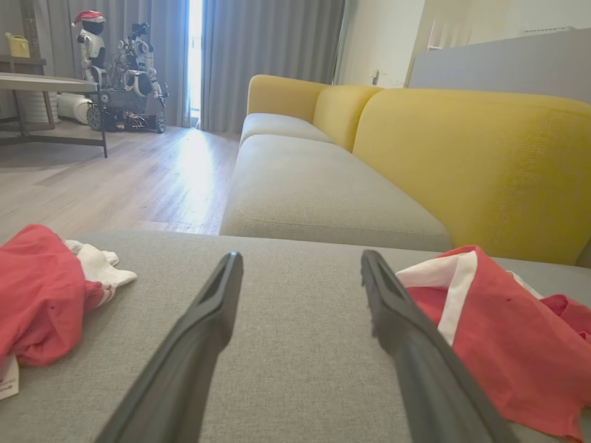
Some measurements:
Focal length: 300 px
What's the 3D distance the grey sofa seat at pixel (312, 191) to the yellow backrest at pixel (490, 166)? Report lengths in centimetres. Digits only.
42.5
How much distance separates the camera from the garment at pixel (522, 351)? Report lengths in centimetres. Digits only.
23.1
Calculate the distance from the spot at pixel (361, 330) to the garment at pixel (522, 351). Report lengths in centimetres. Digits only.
13.7
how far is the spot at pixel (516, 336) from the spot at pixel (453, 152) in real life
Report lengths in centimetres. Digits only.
71.3
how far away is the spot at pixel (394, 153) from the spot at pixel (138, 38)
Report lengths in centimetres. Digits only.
290.0
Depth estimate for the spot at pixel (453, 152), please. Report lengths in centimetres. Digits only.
83.2
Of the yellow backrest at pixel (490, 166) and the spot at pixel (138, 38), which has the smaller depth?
yellow backrest at pixel (490, 166)
